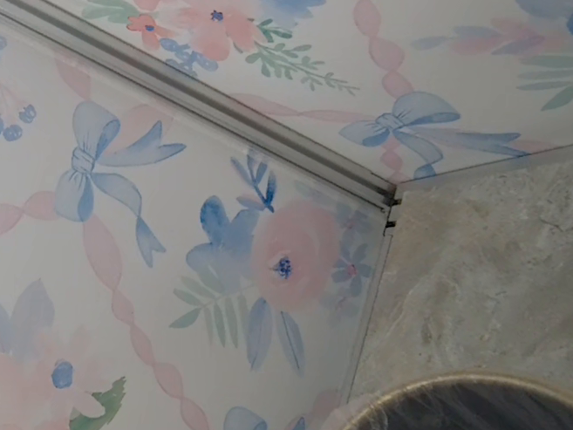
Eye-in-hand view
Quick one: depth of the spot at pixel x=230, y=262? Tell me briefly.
The camera is 30.9 in from the spot at pixel x=230, y=262.

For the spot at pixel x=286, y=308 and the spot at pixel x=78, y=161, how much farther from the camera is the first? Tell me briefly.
About 5.8 in further away.

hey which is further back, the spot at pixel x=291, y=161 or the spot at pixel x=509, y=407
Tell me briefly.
The spot at pixel x=291, y=161.

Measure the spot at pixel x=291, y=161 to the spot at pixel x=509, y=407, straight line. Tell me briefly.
It comes to 21.1 in.

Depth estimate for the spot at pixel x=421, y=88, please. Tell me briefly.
About 27.1 in from the camera.

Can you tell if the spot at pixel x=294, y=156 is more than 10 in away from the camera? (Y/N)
Y

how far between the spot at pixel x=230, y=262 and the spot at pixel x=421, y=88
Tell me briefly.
Roughly 11.1 in.

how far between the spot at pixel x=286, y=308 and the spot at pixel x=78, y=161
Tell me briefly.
13.1 in or so.

